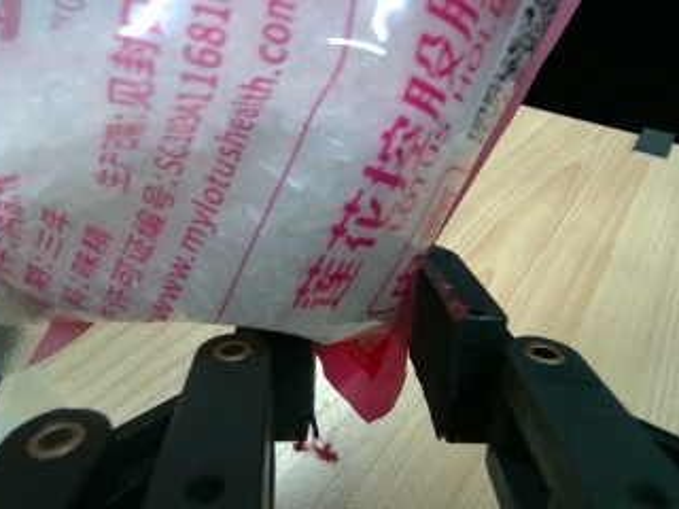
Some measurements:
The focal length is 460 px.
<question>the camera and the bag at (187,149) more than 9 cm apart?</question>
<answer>nope</answer>
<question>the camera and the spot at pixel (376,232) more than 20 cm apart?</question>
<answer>nope</answer>
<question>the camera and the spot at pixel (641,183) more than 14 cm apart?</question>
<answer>yep</answer>
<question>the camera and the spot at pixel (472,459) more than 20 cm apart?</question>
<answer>nope</answer>
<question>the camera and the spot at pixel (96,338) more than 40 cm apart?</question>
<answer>nope</answer>
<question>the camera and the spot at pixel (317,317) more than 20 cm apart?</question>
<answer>nope</answer>
